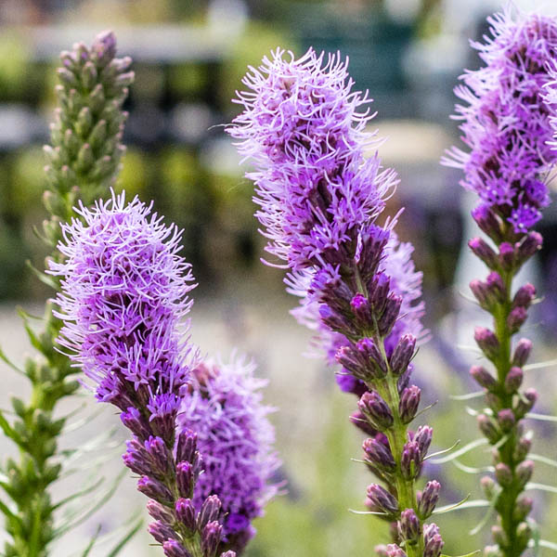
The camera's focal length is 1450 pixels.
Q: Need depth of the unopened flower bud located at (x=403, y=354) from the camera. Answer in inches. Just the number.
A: 16.3
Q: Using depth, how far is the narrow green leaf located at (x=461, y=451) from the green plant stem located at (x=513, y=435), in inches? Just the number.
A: 1.3
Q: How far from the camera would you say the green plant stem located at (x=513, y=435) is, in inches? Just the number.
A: 18.6
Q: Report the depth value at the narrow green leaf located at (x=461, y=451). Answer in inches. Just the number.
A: 17.6
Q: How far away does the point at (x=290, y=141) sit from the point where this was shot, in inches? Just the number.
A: 15.8
